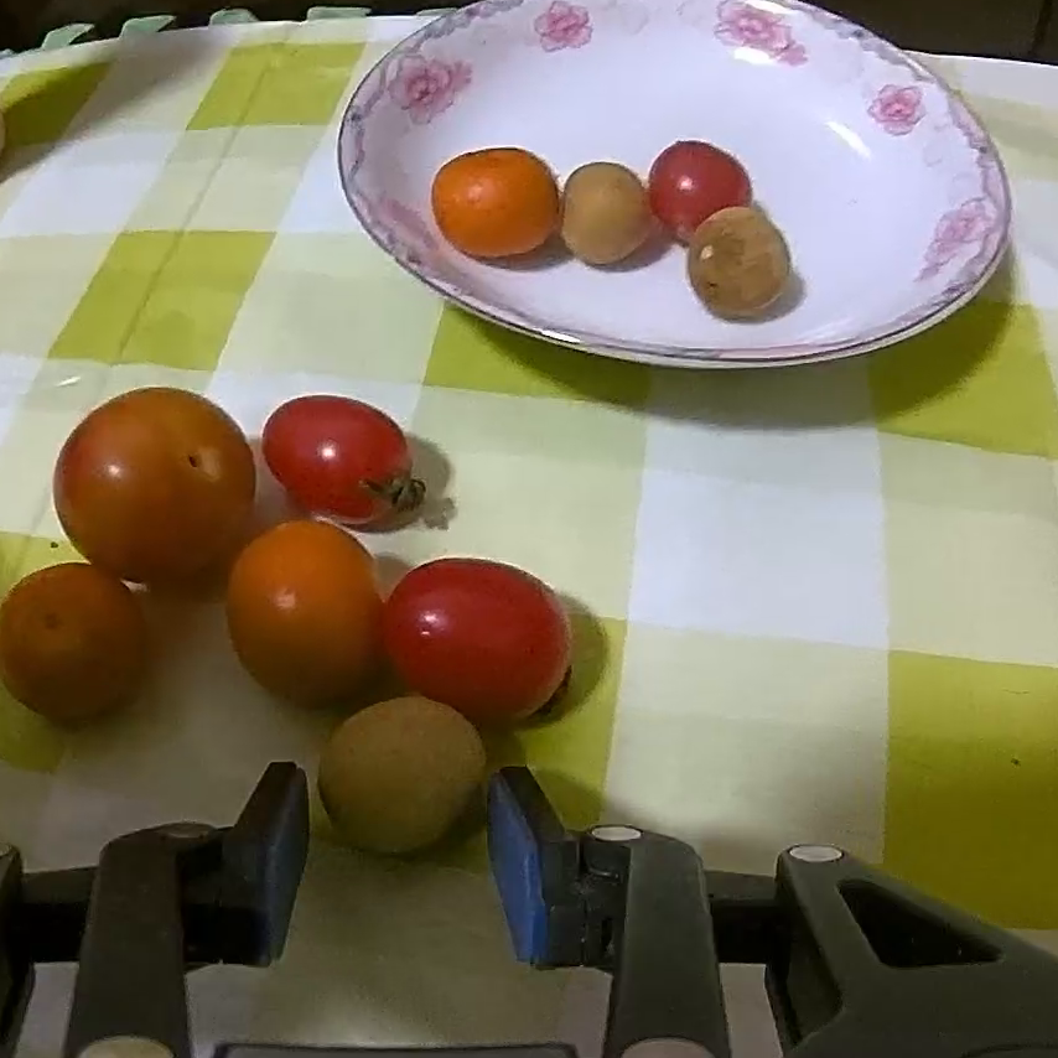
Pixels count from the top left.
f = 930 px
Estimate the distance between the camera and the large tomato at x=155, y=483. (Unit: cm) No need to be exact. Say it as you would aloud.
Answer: eighteen centimetres
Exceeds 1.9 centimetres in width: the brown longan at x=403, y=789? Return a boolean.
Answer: true
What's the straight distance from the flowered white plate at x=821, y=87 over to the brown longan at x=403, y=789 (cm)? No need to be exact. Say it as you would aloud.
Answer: twenty-five centimetres
